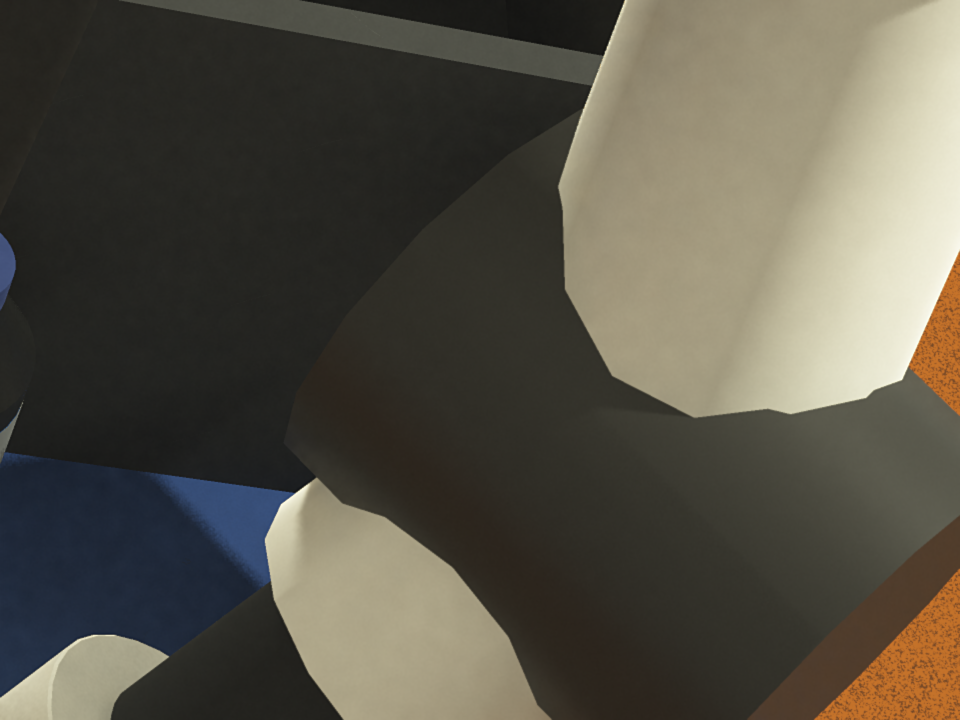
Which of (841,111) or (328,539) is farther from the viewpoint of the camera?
(328,539)

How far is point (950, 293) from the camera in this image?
8.000 ft

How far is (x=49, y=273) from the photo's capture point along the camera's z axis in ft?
3.283

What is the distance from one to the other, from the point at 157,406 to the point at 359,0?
24.1 cm

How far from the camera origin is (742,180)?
1.969ft

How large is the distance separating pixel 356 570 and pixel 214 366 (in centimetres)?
39.6

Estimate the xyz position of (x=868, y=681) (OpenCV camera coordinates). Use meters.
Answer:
(0.258, 0.213, 2.205)

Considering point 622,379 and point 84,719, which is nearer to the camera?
point 622,379

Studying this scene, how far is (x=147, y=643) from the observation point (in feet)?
3.446

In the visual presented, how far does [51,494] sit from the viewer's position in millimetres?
1072

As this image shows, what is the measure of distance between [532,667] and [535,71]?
32.9cm

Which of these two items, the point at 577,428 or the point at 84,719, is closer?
the point at 577,428

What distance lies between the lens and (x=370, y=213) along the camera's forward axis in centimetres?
98.5

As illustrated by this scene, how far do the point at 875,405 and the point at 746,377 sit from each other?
0.095ft

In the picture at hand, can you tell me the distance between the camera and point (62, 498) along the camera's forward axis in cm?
107.2

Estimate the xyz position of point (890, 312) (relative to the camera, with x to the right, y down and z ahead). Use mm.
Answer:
(76, -9, 619)

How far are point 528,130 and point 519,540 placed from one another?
0.345 metres

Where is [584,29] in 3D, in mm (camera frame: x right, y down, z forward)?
(37, -116, 1161)

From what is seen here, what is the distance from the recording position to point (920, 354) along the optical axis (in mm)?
2393

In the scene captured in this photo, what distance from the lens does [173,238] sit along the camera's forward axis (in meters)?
0.990

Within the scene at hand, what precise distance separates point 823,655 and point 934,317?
181.7 cm
